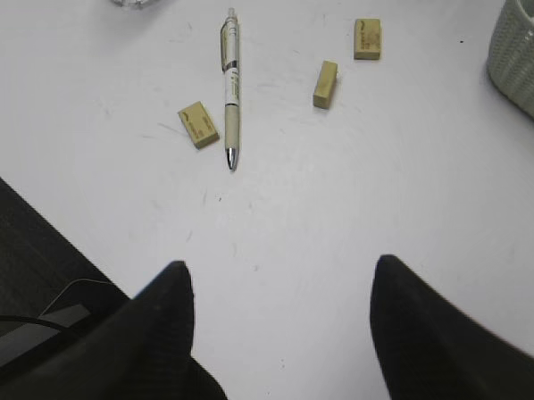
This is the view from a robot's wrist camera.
**From the camera's point of view, which way should the gripper move to get away from the yellow eraser at (195, 118), left or right?**
right

**If this photo were rotated 90 degrees counterclockwise, would the basket at (529, 62) end up nearer the top or bottom?**
top

